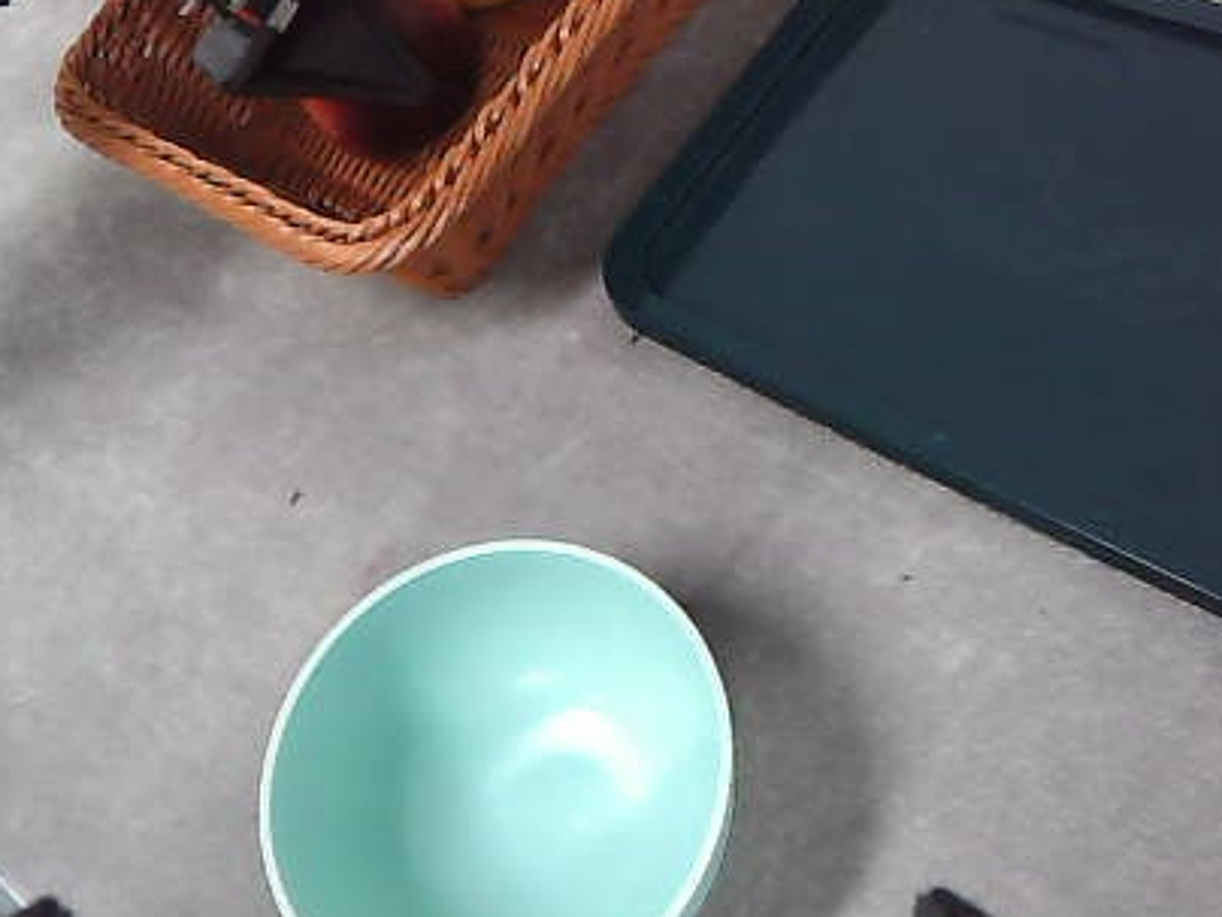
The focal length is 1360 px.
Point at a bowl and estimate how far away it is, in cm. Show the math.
Position in the image: (500, 767)
Edge pixels: (264, 783), (730, 783)
Size in the image = 730 - 264 = 466 px
Real size ≈ 11.9 cm
Distance = focal length * real size / size in the image = 1360 * 11.9 / 466 = 34.7 cm
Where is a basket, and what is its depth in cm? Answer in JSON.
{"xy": [431, 219], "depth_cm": 39.3}
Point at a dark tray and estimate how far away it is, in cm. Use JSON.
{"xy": [1078, 237], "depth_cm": 38.1}
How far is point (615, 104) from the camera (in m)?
0.47
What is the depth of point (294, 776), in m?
0.36
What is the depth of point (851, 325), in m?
0.40
